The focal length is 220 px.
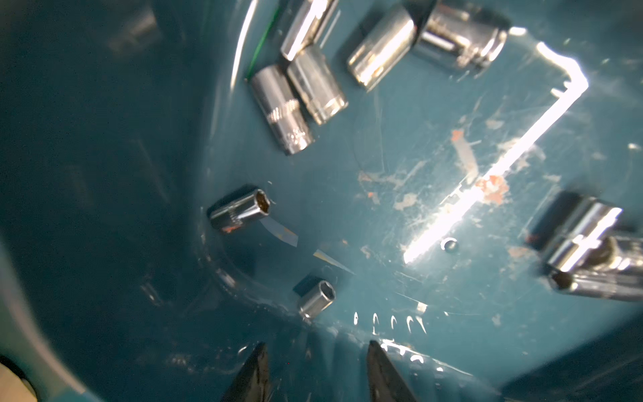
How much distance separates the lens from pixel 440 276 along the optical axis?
4.18 inches

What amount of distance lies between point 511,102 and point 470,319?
9.6 centimetres

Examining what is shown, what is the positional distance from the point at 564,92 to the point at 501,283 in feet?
0.242

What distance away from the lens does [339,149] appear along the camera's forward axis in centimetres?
8.7

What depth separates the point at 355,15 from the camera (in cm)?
6.8

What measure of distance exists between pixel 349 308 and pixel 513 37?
12.0 centimetres

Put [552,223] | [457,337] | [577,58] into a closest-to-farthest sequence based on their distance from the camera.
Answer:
[577,58] → [552,223] → [457,337]

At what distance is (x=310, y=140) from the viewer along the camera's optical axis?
0.277 ft

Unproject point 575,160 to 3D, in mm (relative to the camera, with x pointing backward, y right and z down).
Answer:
(-76, 87, -16)

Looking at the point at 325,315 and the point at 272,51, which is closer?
the point at 272,51

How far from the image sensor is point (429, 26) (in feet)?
0.208

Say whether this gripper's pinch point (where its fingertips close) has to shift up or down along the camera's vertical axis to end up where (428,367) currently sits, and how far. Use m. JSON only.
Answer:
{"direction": "down", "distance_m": 0.035}

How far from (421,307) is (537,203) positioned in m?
0.066

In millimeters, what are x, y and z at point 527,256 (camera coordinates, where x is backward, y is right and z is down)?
(-95, 89, 19)

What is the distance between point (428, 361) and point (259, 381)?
0.341 ft

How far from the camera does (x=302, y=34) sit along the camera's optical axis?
0.223 ft

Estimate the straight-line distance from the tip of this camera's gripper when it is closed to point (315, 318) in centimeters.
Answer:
3.0

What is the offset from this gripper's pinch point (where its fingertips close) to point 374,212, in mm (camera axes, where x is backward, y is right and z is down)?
(-2, 24, -49)

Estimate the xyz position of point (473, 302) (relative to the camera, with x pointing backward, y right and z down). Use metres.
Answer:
(-0.109, 0.075, 0.043)

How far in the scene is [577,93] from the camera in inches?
2.69

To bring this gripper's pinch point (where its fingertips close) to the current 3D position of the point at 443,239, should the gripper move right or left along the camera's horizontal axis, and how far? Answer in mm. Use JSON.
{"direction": "right", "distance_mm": 54}

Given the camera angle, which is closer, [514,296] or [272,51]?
[272,51]

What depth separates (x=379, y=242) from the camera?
103 millimetres

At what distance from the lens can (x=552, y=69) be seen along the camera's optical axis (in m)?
0.067

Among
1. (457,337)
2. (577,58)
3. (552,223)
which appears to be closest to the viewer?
(577,58)

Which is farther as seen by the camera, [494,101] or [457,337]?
[457,337]

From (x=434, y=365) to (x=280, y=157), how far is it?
0.139 metres
